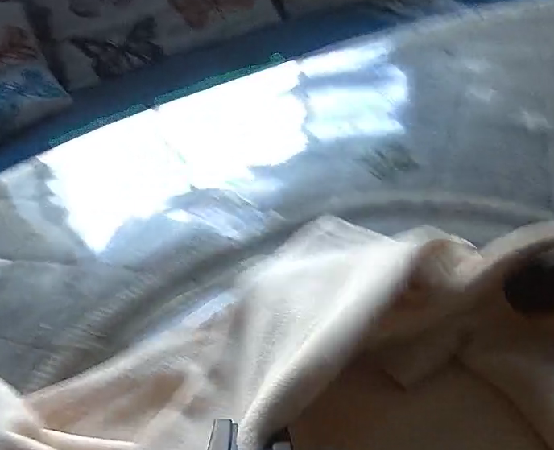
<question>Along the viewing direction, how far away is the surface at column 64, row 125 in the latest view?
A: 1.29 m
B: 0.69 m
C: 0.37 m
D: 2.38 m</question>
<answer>A</answer>
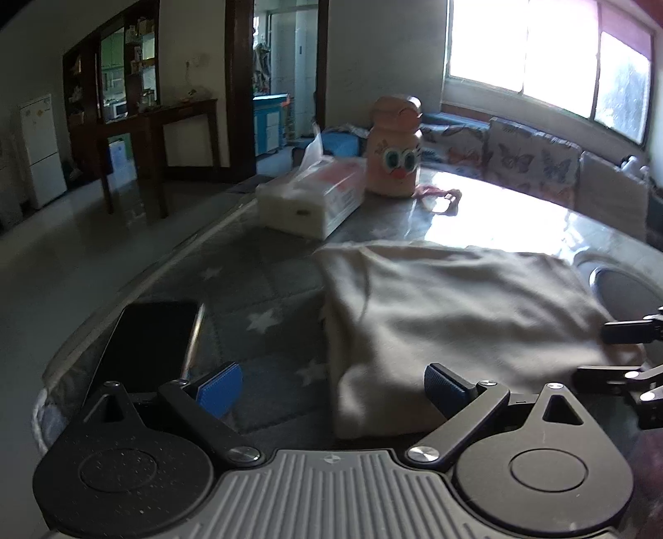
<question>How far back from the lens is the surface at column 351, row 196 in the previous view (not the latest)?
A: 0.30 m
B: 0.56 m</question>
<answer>A</answer>
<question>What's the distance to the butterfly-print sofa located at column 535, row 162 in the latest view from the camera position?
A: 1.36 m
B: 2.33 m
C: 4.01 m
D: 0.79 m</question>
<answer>A</answer>
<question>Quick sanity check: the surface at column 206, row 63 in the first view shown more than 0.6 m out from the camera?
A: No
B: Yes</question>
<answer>B</answer>
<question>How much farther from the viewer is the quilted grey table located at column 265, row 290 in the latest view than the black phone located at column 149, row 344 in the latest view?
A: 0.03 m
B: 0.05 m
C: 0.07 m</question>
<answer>C</answer>
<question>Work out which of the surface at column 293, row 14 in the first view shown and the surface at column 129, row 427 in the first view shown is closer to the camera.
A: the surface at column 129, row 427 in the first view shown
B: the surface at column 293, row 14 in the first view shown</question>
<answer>A</answer>
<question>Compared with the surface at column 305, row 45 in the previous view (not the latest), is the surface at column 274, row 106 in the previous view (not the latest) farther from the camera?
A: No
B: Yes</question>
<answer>A</answer>
